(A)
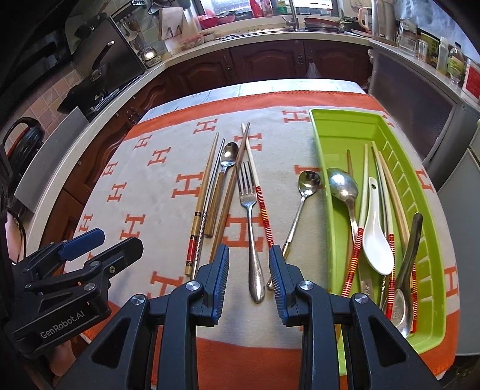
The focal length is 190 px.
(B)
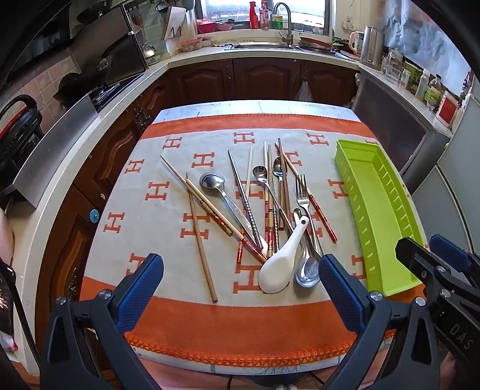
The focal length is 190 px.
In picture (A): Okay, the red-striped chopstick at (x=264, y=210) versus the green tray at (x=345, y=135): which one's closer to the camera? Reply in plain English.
I'd say the red-striped chopstick.
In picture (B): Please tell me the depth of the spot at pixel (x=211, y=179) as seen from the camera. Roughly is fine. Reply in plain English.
I'd say 330 millimeters.
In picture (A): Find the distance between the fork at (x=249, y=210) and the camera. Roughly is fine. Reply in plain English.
Maybe 210 millimeters.
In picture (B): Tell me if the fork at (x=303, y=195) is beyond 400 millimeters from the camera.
No.
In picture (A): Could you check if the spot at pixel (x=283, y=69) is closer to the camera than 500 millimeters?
No.
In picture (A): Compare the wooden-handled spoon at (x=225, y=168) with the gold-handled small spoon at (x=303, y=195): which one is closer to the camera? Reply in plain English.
That would be the gold-handled small spoon.
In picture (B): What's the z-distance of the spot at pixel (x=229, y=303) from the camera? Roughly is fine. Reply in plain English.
About 217 millimeters.
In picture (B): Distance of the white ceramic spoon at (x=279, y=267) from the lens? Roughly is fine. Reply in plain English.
Roughly 219 millimeters.
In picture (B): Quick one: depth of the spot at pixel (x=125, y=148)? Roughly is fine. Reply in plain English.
537 millimeters.
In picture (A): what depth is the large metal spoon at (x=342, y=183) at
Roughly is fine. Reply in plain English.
187 millimeters.
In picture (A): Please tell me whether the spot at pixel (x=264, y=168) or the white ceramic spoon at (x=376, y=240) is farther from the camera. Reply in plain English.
The spot at pixel (x=264, y=168) is further.
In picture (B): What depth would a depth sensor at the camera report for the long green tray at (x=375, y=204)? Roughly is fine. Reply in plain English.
It's 279 millimeters away.
